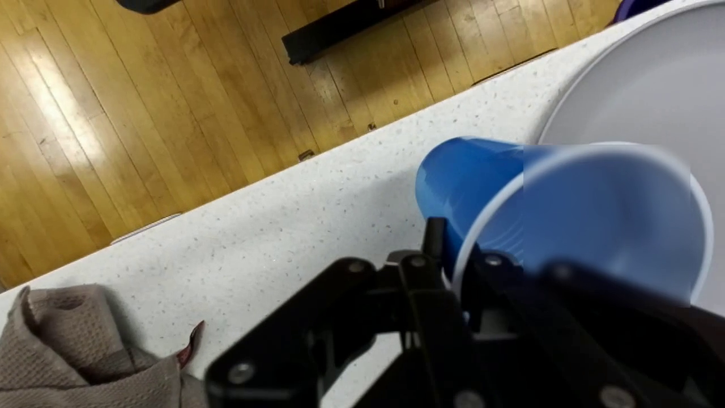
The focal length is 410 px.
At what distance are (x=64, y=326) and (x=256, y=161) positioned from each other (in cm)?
90.3

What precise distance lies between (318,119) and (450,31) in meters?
0.426

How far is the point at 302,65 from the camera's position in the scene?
113.2 centimetres

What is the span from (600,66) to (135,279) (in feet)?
1.307

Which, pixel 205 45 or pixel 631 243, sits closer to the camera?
pixel 631 243

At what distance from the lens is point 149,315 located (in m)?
0.357

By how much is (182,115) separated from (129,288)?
94.1 centimetres

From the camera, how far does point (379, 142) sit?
0.317 metres

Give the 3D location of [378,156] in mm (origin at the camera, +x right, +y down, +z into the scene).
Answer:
(9, -33, 320)

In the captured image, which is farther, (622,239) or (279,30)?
(279,30)

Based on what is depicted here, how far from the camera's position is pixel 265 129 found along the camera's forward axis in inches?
46.24

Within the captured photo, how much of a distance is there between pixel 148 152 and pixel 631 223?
1282mm

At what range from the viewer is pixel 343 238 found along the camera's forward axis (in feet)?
1.099

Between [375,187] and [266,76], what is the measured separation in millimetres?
927

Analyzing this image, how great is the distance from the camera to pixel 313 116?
1161mm

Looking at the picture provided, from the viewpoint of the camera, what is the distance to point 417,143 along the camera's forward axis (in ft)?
1.037

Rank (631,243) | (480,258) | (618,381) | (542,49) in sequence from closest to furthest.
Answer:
(618,381) < (480,258) < (631,243) < (542,49)

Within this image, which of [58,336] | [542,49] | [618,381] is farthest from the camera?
[542,49]

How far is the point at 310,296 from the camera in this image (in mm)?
108

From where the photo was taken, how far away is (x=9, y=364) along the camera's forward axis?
0.300 metres

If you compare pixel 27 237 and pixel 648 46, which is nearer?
pixel 648 46

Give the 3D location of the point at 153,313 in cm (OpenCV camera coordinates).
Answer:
(-18.4, 9.9, 35.7)

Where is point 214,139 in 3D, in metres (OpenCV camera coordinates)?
(-0.436, -0.173, 1.188)
